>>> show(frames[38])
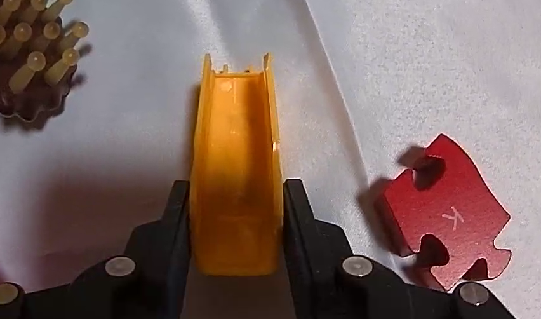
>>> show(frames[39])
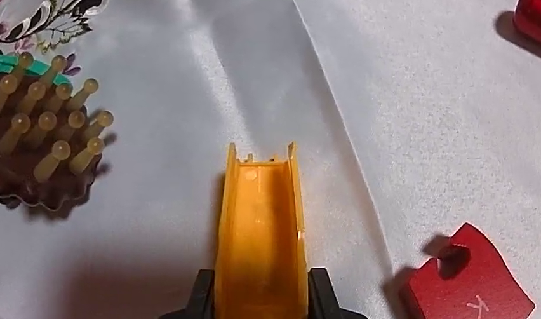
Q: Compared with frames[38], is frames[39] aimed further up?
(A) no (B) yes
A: B
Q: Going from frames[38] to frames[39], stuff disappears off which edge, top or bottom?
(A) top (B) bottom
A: B
